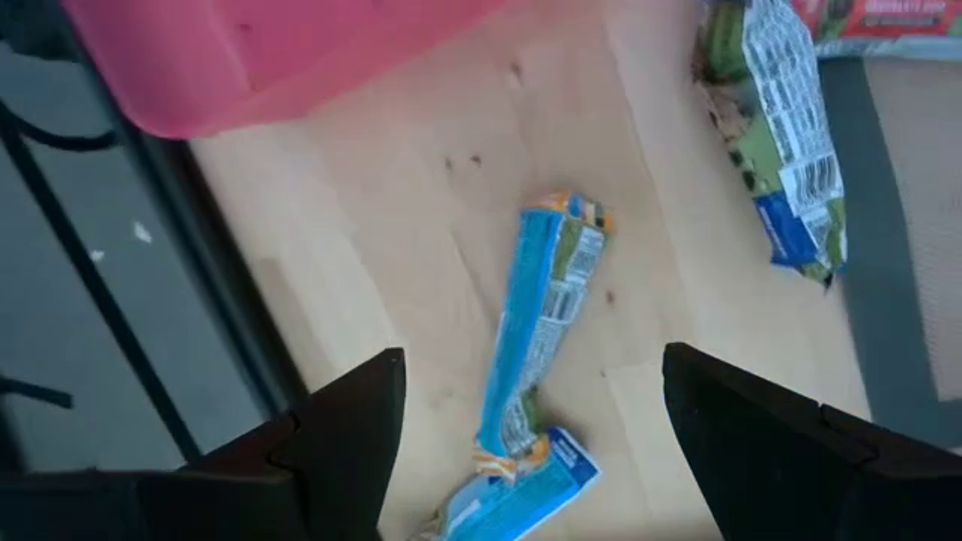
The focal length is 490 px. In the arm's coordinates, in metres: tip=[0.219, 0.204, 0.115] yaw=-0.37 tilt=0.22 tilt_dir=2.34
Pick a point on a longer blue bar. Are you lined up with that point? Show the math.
Longer blue bar: at (537, 326)
Going straight down, the gripper lands at: (556, 260)
Offset right in the image ≈ -0.007 m
Offset up in the image ≈ -0.029 m
Image right, in the arm's axes = (cos(yaw), sin(yaw)) = (cos(-0.37), sin(-0.37)) = (0.932, -0.362)
Image up, in the arm's axes = (-sin(yaw), cos(yaw)) = (0.362, 0.932)
Move = offset right × image right + offset up × image up = -0.007 × (0.932, -0.362) + (-0.029) × (0.362, 0.932) = (-0.017, -0.024) m
Goal = tip + move = (0.219, 0.204) + (-0.017, -0.024) = (0.202, 0.180) m
Distance to move = √((-0.017)² + (-0.024)²) = 0.029 m
Lined up (within 0.02 m)? 0.029 ≥ 0.02, so no
